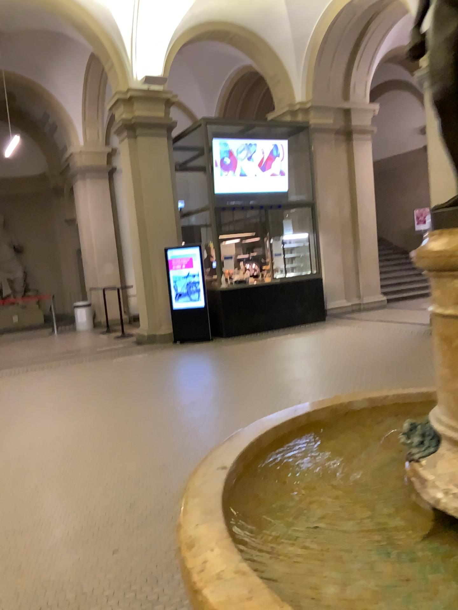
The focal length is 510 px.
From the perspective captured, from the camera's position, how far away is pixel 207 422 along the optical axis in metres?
4.55

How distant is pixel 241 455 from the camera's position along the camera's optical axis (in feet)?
5.91

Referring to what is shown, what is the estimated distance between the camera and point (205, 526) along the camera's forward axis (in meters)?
1.26

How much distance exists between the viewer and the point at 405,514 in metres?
1.49

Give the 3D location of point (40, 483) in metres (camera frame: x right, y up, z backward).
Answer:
(-1.31, -1.30, -3.55)

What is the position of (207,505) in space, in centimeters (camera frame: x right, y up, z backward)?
(-6, -57, -139)

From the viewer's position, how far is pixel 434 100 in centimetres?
130

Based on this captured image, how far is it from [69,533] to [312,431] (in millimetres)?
1625

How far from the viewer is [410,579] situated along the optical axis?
4.06 feet

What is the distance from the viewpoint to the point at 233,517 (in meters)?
1.51

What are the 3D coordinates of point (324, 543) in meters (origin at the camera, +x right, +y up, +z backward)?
(0.27, -0.68, -1.40)

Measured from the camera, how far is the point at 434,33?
1.27 metres

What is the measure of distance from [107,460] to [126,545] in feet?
4.17

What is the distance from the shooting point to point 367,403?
235cm

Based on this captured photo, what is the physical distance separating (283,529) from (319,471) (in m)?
0.37
